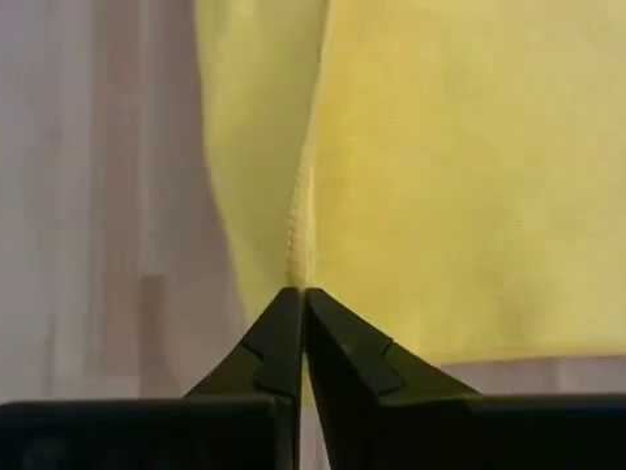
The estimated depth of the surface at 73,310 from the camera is 0.196 m.
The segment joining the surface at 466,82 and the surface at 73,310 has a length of 0.209 m.
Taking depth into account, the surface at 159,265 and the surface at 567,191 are 0.181 m apart.
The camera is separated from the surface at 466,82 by 0.190 m.
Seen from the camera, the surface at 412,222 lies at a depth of 0.184 m.
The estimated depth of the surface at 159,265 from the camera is 0.194 m.
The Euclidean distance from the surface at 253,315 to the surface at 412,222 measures 0.080 m.
